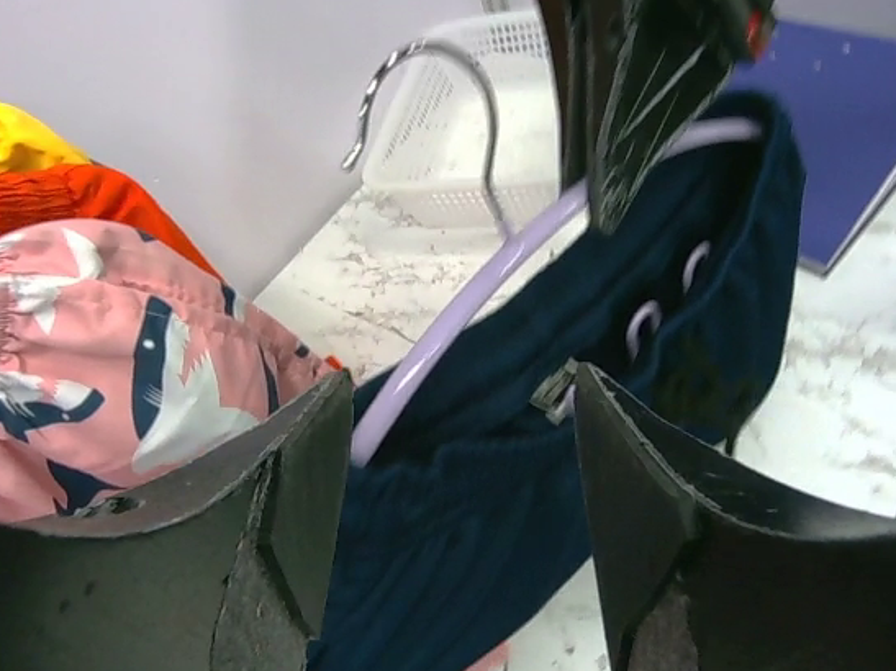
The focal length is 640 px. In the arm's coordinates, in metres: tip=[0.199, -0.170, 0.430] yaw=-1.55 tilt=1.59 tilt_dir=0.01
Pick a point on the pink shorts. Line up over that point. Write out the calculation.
Pink shorts: at (97, 360)
Spot straight below the gripper: below the picture
Error right in the picture: about -0.184 m
Error up in the picture: about 0.081 m
Picture right, in the arm's axes = (cos(yaw), sin(yaw)) = (cos(-1.55), sin(-1.55)) = (0.021, -1.000)
Picture up, in the arm's axes = (-sin(yaw), cos(yaw)) = (1.000, 0.021)
Move = error right * picture right + error up * picture up = -0.184 * (0.021, -1.000) + 0.081 * (1.000, 0.021) = (0.077, 0.186) m
New position = tip + move = (0.199, -0.170) + (0.077, 0.186) = (0.276, 0.016) m
Distance to move = sqrt(0.077^2 + 0.186^2) = 0.201 m
Already lined up (within 0.02 m)? 0.201 >= 0.02, so no
